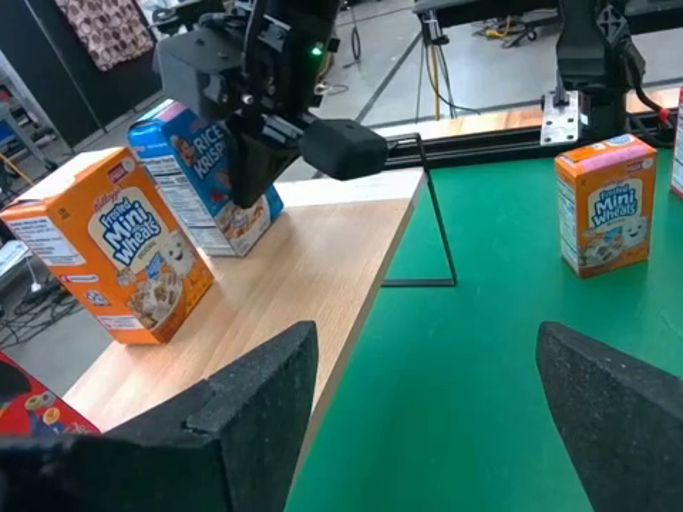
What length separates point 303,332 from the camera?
0.324ft

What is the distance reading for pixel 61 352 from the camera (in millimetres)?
2274

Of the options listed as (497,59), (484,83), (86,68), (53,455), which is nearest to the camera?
(53,455)

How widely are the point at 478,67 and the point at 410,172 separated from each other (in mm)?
3569

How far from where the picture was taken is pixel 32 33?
4754mm

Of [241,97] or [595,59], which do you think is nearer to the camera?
[241,97]

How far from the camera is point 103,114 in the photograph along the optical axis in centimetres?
538.6

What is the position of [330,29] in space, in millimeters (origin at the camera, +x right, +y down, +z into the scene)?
(-7, -156, 319)

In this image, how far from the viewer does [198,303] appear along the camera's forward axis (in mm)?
367

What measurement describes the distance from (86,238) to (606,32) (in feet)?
1.872

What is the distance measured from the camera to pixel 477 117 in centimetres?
79.0

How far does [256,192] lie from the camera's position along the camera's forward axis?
1.244 feet

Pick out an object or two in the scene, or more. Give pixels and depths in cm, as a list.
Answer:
- blue box (207, 179): 37.2 cm

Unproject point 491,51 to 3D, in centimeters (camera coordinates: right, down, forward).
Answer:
(124.3, -168.7, 370.5)

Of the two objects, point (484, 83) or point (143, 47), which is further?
point (143, 47)

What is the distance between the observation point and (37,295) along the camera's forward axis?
2808mm

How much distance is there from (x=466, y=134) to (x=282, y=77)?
19.38 inches

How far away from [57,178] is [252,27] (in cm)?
15.3
